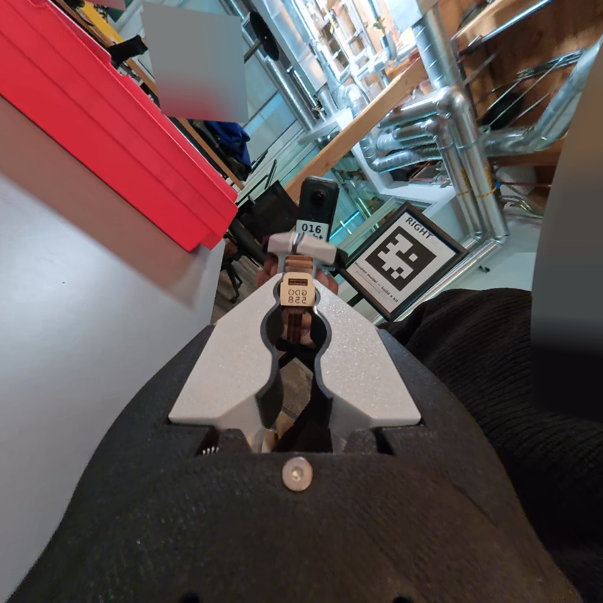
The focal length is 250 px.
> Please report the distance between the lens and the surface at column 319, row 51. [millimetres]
3571mm
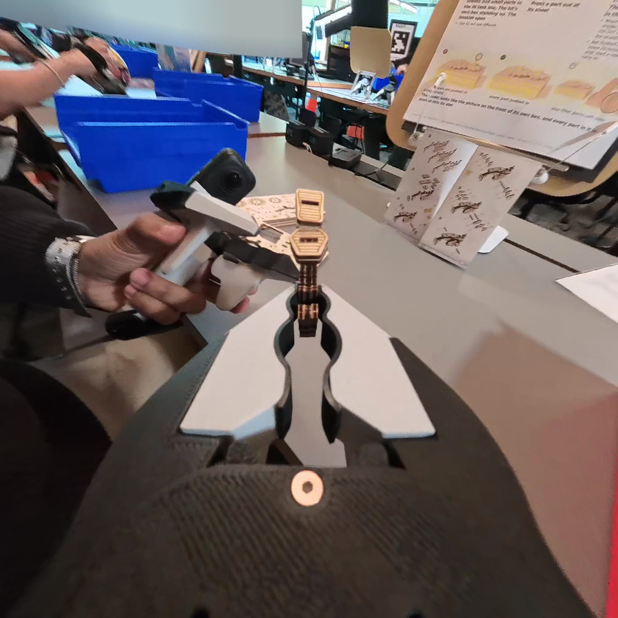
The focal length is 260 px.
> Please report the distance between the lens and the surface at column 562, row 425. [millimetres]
250mm
